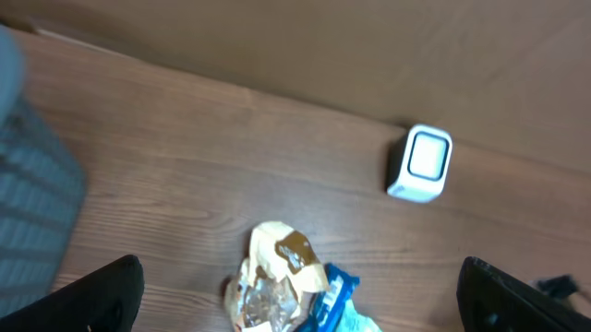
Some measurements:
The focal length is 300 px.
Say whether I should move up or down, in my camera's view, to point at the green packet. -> Down.
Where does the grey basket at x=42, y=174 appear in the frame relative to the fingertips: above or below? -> Above.
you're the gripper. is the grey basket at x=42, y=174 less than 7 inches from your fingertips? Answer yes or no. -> No.
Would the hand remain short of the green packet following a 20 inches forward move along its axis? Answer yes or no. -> No.
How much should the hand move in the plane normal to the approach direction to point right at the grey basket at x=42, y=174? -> Left 10.6 inches / down 2.9 inches.
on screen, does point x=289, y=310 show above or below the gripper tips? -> Below.
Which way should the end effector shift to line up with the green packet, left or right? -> Right.
